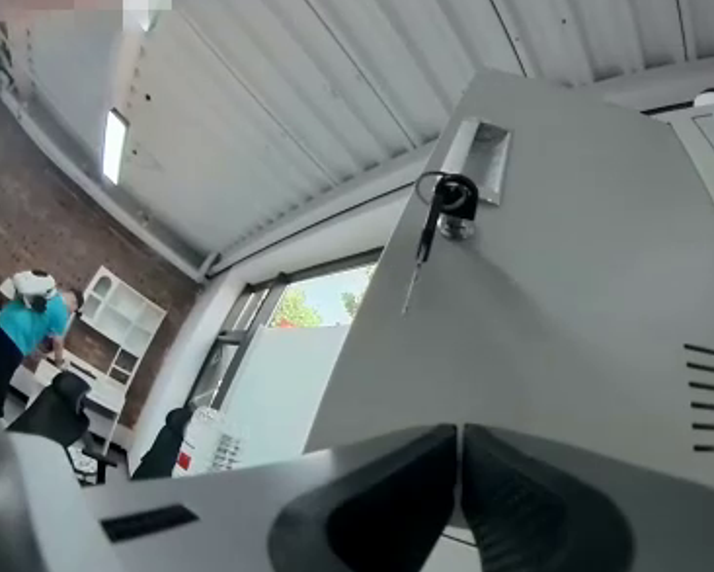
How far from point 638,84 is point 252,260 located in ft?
11.024

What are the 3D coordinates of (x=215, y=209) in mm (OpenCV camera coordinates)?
(-1567, -802, 3252)

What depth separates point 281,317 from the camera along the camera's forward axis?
273.6 centimetres

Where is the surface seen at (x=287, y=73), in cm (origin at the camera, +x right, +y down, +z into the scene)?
(-46.8, -119.5, 154.6)

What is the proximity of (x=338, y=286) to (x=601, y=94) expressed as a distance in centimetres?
200.9

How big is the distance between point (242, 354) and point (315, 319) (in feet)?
3.139

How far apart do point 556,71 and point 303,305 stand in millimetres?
2344

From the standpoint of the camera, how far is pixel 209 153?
244.9 centimetres

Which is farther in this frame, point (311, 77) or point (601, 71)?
point (311, 77)

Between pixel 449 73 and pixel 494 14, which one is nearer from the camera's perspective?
pixel 494 14

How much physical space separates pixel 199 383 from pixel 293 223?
7.363 ft

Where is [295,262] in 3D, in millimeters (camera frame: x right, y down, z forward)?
(-558, -209, 2771)

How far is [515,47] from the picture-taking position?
0.924m

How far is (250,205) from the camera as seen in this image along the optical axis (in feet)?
9.445

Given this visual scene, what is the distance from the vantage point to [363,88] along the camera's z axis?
4.736ft

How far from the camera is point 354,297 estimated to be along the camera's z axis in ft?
6.700

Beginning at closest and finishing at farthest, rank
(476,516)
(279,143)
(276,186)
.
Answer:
(476,516) < (279,143) < (276,186)

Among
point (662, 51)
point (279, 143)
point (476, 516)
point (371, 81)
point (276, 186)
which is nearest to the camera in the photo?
point (476, 516)

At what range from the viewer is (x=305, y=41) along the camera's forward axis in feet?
4.409

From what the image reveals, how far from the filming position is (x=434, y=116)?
1401 millimetres

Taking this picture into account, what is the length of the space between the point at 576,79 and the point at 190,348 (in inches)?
163.16

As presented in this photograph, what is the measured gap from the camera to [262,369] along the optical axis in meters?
2.413

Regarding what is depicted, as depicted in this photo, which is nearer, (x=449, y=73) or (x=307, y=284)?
(x=449, y=73)
